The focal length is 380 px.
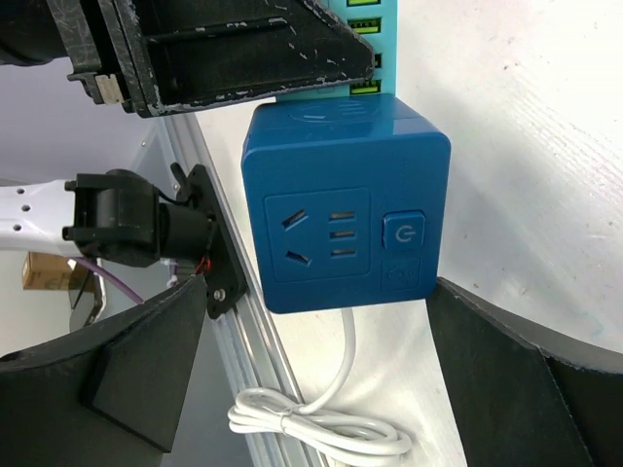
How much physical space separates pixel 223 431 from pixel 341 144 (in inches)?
16.14

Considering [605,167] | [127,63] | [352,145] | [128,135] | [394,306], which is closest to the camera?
[352,145]

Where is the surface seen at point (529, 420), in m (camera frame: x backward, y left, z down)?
(-0.077, -0.043, 0.037)

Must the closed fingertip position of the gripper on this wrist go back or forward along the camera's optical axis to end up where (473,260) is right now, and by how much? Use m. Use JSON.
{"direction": "forward", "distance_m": 0.102}

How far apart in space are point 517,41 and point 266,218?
234 millimetres

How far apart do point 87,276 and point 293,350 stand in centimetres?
60.0

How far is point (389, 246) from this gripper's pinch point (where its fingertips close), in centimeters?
4.3

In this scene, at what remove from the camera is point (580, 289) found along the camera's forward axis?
208mm

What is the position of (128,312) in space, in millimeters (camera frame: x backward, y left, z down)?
(-105, 53, 20)

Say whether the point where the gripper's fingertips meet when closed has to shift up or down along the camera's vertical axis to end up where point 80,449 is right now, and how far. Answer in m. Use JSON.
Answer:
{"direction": "down", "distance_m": 0.023}

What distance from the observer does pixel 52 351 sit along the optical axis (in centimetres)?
7.7

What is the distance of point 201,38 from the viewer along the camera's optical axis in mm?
130

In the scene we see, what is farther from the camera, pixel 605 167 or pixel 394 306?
pixel 394 306

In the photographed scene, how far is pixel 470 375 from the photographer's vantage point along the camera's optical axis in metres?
0.107

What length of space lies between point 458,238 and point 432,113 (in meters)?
0.097

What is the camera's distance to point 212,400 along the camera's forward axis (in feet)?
1.446

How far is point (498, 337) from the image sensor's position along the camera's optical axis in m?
0.090

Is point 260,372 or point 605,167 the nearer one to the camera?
point 605,167

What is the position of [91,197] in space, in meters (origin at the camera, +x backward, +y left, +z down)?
(-0.355, 0.214, -0.039)

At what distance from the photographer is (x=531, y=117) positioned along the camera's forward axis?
0.774ft

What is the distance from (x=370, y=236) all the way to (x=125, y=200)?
0.321m

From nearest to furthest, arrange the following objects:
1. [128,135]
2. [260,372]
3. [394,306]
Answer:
[394,306] < [260,372] < [128,135]

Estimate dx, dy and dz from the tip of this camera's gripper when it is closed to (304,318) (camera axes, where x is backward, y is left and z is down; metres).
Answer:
(-0.204, 0.013, 0.055)

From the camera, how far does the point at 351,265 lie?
11.9cm

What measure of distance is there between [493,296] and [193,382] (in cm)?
38.5

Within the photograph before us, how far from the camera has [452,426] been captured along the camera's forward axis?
0.248 meters

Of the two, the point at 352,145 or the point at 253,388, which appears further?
the point at 253,388
